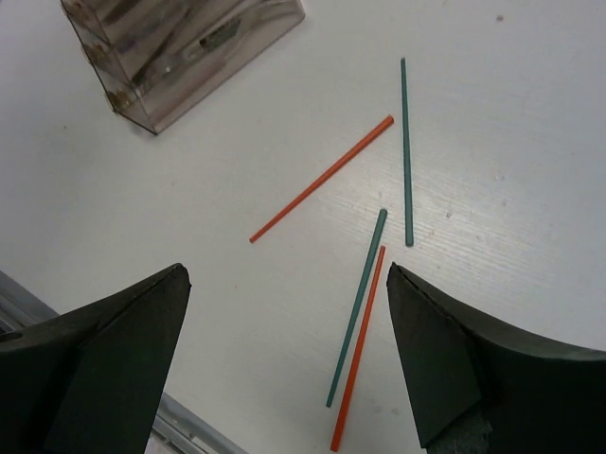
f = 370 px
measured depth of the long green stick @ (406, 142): 35.4 cm
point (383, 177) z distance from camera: 35.7 cm
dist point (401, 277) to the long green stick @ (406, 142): 25.3 cm
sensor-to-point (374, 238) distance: 34.8 cm
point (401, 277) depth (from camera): 13.2 cm
